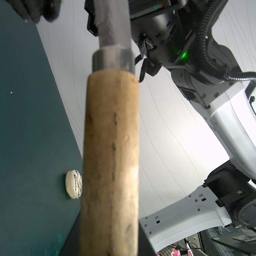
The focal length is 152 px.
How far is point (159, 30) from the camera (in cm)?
20.1
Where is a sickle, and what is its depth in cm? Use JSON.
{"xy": [111, 164], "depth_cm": 5.2}
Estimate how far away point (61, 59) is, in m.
0.554
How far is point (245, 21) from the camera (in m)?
0.509
